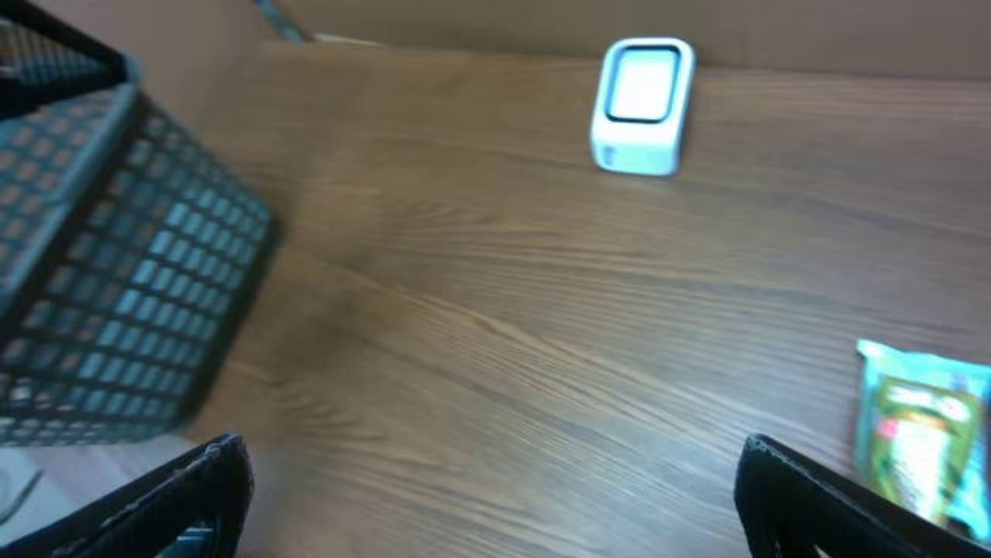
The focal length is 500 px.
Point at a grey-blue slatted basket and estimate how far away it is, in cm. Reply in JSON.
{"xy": [135, 230], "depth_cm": 52.6}
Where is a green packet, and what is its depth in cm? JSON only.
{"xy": [923, 389], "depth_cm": 35.1}
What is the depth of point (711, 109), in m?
0.576
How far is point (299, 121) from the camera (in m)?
0.832
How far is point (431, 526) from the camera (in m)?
0.499
